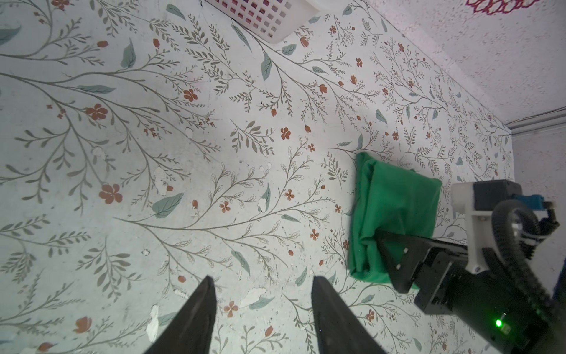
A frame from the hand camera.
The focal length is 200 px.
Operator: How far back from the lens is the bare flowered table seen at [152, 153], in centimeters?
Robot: 20.6
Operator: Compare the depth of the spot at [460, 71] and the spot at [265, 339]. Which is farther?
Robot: spot at [460, 71]
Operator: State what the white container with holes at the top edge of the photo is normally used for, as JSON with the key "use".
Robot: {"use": "holding or storing items"}
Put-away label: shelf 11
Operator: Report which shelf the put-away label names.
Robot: Shelf 11
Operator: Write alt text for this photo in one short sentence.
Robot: A robot gripper reaches over a folded green cloth on a floral-patterned table.
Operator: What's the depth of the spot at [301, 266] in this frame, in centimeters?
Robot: 25.6
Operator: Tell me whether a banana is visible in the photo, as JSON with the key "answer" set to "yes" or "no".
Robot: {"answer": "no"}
